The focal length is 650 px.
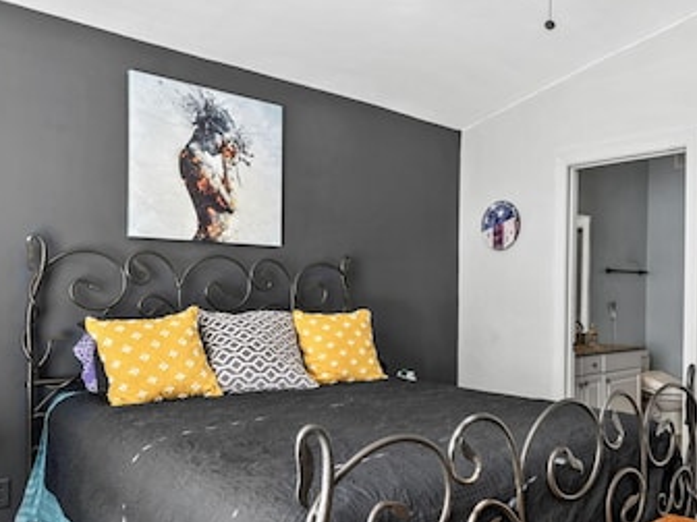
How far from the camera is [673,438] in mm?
2157

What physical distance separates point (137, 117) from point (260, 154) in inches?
25.0

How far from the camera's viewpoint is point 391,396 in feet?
9.22

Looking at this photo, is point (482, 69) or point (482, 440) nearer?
point (482, 440)

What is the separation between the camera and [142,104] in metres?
3.40

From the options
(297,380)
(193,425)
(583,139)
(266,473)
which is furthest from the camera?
(583,139)

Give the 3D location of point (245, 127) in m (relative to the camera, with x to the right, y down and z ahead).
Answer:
(-0.52, -0.71, 3.71)

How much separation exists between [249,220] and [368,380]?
1.09m

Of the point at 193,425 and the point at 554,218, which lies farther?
the point at 554,218

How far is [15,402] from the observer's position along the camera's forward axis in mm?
3037

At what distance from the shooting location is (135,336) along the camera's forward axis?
9.51 ft

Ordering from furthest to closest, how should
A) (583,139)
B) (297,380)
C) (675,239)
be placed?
(675,239) → (583,139) → (297,380)

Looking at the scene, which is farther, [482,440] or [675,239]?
[675,239]

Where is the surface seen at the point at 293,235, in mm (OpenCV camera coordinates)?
(-292, -143, 3872)

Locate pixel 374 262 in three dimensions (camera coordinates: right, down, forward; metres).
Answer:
(0.19, 0.01, 4.22)

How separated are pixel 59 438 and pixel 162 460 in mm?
970

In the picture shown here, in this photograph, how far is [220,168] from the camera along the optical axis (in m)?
3.60

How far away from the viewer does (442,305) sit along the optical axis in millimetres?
4556

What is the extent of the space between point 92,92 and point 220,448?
2.03 metres

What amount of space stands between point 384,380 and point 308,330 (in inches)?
18.6

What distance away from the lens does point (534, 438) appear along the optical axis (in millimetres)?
1797

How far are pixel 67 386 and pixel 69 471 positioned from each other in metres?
0.68

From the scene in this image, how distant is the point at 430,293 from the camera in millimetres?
4493
